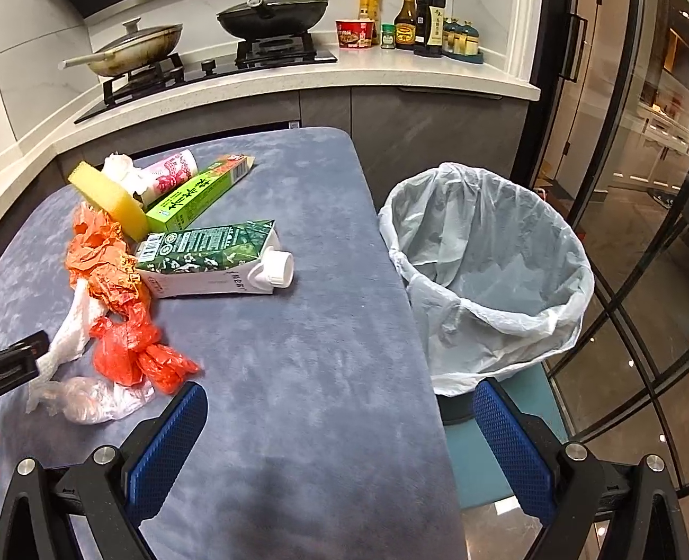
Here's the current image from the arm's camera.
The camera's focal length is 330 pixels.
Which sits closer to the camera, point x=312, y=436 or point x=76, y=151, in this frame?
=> point x=312, y=436
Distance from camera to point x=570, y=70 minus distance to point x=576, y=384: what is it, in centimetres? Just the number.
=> -24.5
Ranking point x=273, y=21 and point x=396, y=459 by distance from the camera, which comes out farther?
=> point x=273, y=21
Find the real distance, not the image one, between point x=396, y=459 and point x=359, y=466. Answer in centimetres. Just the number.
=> 2.4
